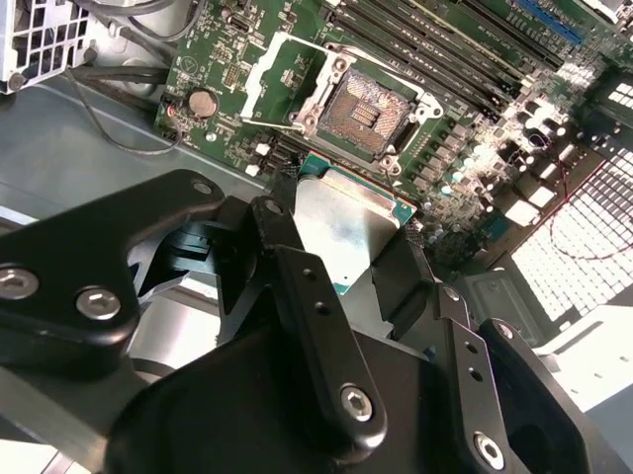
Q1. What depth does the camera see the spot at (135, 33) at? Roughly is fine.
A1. around 0.28 metres

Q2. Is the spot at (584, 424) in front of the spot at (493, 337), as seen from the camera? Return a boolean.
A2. true

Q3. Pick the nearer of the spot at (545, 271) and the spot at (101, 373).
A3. the spot at (101, 373)

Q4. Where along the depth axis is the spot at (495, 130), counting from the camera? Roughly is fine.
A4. around 0.31 metres

